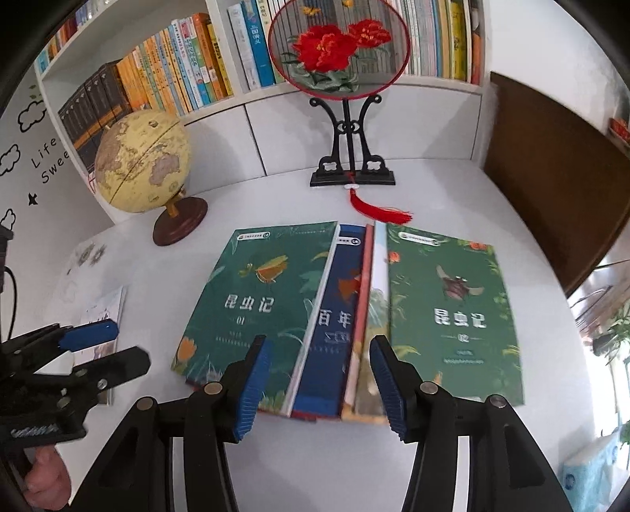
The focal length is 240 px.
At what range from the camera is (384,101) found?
0.356 m

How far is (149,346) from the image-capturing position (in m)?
0.281

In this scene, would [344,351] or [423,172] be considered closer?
[344,351]

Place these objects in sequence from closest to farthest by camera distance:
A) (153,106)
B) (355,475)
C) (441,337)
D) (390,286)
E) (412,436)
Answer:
(412,436) < (355,475) < (441,337) < (390,286) < (153,106)

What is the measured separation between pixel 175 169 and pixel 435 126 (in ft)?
1.633

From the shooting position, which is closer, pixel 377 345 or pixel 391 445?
pixel 377 345

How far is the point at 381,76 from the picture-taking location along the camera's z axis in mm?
255

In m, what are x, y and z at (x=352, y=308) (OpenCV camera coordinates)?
(0.034, 0.030, 0.239)

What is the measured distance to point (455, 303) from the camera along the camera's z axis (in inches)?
9.24

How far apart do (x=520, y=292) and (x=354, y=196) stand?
300 mm

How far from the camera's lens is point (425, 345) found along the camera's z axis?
0.684 ft

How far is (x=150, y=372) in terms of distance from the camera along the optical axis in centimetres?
25.7

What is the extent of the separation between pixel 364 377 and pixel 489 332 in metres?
0.152

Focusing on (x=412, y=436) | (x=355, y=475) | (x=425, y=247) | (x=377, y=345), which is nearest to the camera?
(x=412, y=436)

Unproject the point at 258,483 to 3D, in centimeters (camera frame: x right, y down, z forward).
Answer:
(-5.9, 20.2, 17.2)

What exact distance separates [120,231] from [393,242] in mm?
678

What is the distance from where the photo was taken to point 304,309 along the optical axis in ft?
0.769

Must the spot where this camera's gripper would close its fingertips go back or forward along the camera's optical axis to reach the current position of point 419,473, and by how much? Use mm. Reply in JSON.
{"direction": "back", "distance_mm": 88}

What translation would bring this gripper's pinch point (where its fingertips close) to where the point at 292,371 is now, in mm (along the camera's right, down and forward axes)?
(-24, 45, 71)

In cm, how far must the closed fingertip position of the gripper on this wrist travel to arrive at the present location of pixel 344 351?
9.4

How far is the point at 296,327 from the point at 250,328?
0.169 feet

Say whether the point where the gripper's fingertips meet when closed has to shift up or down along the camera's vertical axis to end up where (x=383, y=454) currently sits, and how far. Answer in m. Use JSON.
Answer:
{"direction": "down", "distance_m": 0.128}

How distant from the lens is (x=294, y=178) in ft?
1.501

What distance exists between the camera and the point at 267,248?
304 millimetres

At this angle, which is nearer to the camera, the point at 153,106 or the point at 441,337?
the point at 441,337

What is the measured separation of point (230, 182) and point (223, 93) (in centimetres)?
20.6

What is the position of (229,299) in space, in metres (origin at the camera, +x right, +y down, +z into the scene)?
(-0.104, 0.024, 0.273)
